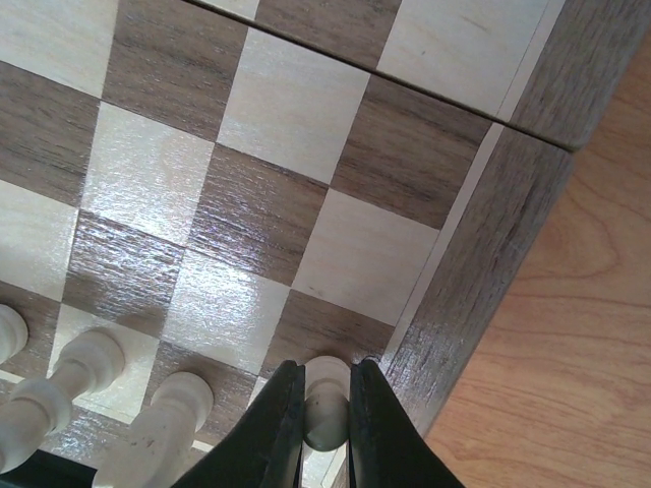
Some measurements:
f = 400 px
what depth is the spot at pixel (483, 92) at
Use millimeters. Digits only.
93
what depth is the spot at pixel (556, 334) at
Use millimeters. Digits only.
135
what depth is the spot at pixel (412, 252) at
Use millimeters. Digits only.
104
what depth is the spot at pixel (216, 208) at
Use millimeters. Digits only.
105
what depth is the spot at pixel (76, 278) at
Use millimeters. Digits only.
113
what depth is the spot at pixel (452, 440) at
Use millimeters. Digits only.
149
